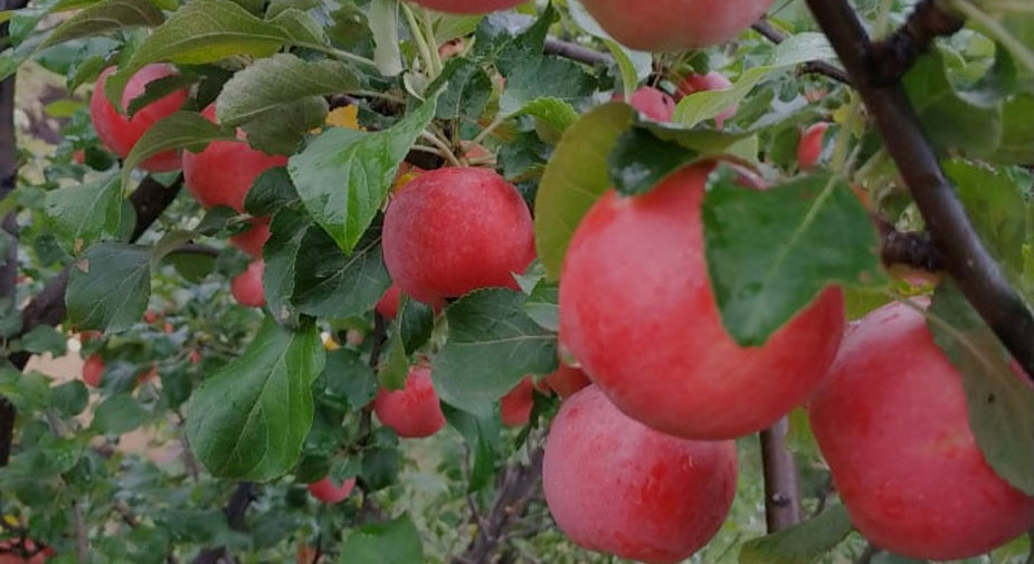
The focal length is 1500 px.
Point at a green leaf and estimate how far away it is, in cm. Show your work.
Location: (781, 249)
Opposite edges: (712, 276), (866, 216)
Span in the image = sqrt((866 - 712)^2 + (276 - 216)^2) = 165 px
Actual span ≈ 4.1 cm
Depth = focal length * actual span / span in the image = 1500 * 4.1 / 165 = 37.3 cm
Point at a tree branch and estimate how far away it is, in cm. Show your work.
Location: (779, 478)
Opposite edges: (776, 421), (784, 528)
Span in the image = sqrt((784 - 776)^2 + (528 - 421)^2) = 107 px
Actual span ≈ 5.1 cm
Depth = focal length * actual span / span in the image = 1500 * 5.1 / 107 = 71.5 cm
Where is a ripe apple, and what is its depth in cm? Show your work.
Location: (679, 321)
Opposite edges: (576, 231), (786, 412)
Span in the image = sqrt((786 - 576)^2 + (412 - 231)^2) = 277 px
Actual span ≈ 7.3 cm
Depth = focal length * actual span / span in the image = 1500 * 7.3 / 277 = 39.5 cm
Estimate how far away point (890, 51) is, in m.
0.400
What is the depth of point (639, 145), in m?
0.400
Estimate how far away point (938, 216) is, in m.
0.409
